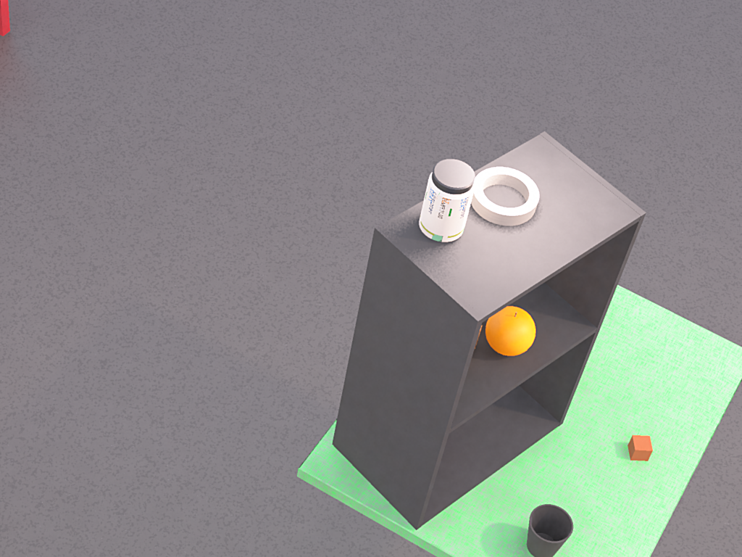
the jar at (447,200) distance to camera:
2.15 m
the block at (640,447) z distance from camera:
2.70 m
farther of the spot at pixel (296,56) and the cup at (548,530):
the spot at pixel (296,56)
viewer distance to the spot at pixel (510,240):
2.25 m
